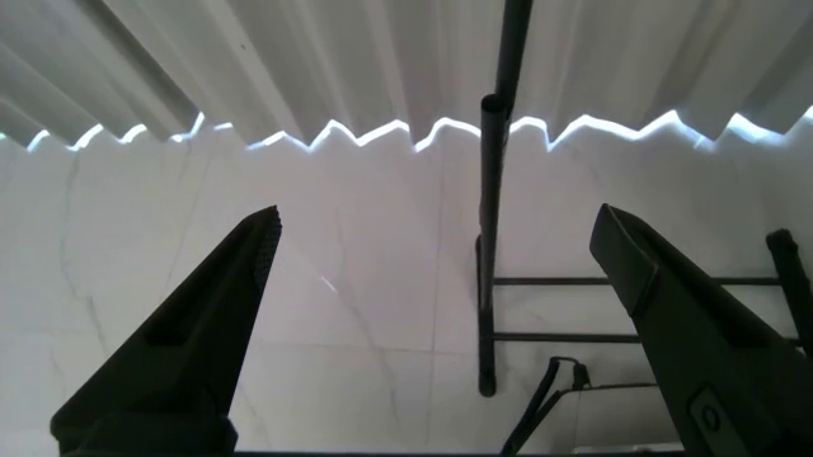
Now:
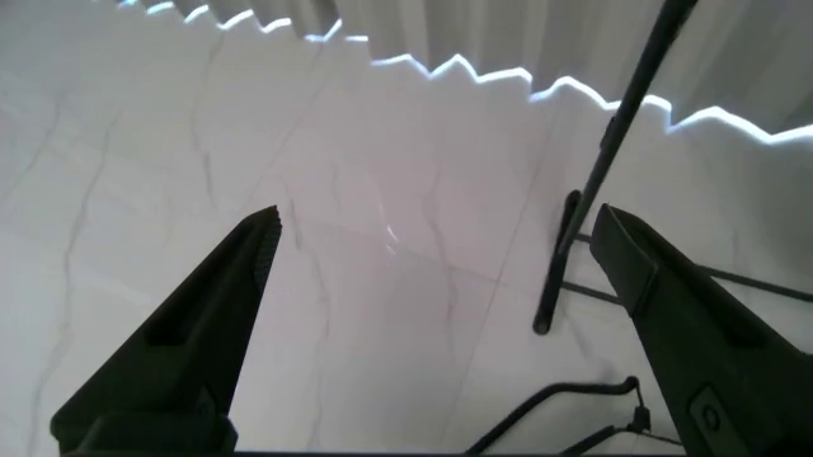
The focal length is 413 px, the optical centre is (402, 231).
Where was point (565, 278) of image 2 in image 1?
[496, 329]
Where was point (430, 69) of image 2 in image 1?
[306, 141]
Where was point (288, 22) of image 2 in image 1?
[144, 127]
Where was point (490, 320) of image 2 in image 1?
[435, 395]
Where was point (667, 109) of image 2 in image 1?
[543, 128]
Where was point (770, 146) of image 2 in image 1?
[639, 141]
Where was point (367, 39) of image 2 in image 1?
[232, 126]
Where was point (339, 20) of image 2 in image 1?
[201, 114]
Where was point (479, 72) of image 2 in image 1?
[357, 134]
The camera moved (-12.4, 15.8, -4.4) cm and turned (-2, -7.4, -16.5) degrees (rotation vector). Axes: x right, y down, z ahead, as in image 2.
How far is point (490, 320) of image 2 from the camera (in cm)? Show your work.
Same point in image 1: (435, 395)
Lens distortion: small
Without the rotation = (435, 395) rotated by (2, 7.4, 16.5) degrees = (442, 391)
Disparity in y = 391 - 320 = 71 px
Pixels from centre = 391 - 231 = 160 px
Depth = (focal length × move down - pixels from centre × move ahead) / disparity = (413 × 15.8 - 160 × (-4.4)) / 71 = (6525.4 - (-704)) / 71 = 7229.4 / 71 = 101.8 cm
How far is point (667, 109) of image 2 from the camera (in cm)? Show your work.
Same point in image 1: (543, 128)
Lens distortion: small
Without the rotation = (543, 128) rotated by (2, 7.4, 16.5) degrees = (634, 162)
Disparity in y = 162 - 109 = 53 px
Pixels from centre = 162 - 231 = -69 px
Depth = (focal length × move down - pixels from centre × move ahead) / disparity = (413 × 15.8 - (-69) × (-4.4)) / 53 = (6525.4 - 303.6) / 53 = 6221.8 / 53 = 117.4 cm
